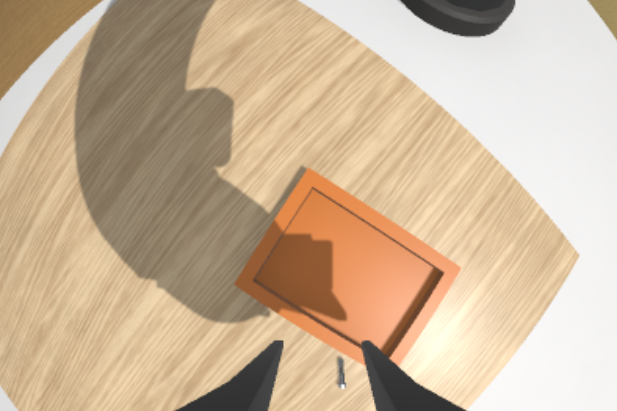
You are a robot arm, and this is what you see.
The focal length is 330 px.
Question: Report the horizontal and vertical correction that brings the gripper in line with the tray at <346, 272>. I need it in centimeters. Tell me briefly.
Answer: Roughly 1.3 cm right and 3.0 cm up.

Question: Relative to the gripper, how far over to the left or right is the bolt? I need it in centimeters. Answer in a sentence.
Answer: It comes to 1.1 cm right.

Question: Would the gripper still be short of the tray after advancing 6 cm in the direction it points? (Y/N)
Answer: N

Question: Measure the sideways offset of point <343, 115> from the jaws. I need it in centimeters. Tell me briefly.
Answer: Looks like 1.2 cm right.

